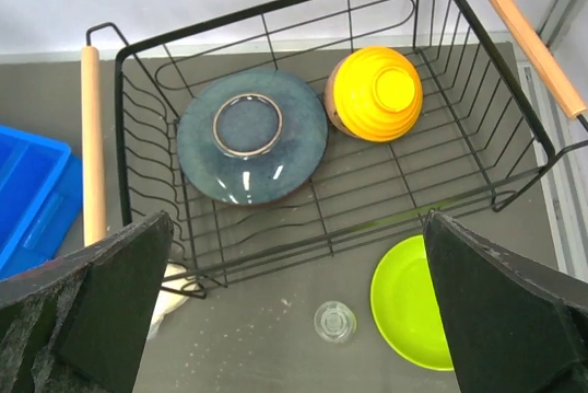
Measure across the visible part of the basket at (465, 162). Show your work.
Real size ≈ 44.8 cm
Opposite edges: (118, 171), (544, 47)
Size in the image = √((544 − 118)² + (171 − 47)²) = 444 px
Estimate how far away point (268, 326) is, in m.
0.515
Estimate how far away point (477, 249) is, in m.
0.105
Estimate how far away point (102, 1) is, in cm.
66.9
